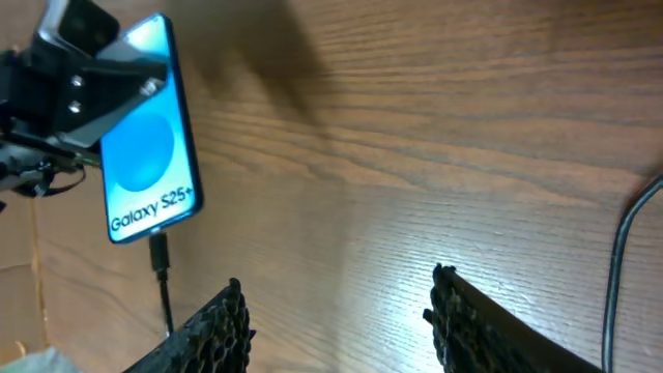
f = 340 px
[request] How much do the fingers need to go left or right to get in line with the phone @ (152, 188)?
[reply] Estimate: 11.1 centimeters to the left.
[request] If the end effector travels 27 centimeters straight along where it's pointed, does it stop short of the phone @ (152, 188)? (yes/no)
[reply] No
